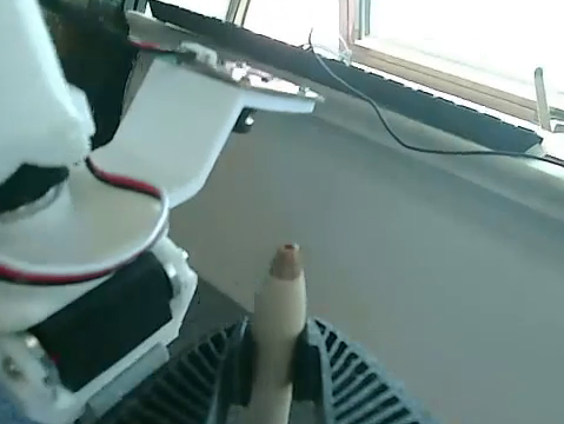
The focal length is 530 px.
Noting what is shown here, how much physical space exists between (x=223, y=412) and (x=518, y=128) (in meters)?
0.325

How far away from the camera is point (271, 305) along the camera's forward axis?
11.2cm

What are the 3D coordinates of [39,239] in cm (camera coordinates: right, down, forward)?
(-4.7, 0.5, 10.5)

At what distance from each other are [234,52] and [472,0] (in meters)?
0.300

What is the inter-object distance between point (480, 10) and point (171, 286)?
59.1 cm

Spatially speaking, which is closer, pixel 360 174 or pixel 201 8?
pixel 360 174

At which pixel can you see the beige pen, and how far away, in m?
(277, 300), 0.112 m

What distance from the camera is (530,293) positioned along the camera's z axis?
41.4 centimetres

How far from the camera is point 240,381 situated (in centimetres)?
11.3

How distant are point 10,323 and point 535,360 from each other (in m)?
0.420

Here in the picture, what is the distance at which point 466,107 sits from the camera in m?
0.378

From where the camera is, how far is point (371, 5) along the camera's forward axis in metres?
0.685

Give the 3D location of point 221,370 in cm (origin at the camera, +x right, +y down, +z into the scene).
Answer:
(-1.2, 3.1, 10.4)

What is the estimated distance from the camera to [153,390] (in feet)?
0.317

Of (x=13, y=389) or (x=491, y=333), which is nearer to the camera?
(x=13, y=389)

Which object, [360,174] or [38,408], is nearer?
[38,408]

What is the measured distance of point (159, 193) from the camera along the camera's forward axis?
12.1 centimetres

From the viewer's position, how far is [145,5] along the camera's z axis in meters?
0.580
